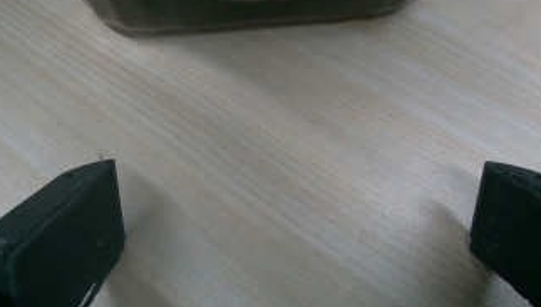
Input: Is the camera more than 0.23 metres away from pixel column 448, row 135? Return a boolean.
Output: false
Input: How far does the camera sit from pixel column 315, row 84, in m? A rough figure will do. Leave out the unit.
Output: 0.12
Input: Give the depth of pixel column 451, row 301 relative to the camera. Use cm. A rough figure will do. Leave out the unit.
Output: 9
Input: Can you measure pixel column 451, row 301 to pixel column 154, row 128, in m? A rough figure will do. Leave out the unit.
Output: 0.10
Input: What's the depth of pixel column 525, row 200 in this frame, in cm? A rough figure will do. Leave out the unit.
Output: 7
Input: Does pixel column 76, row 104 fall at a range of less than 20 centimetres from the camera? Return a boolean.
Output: true
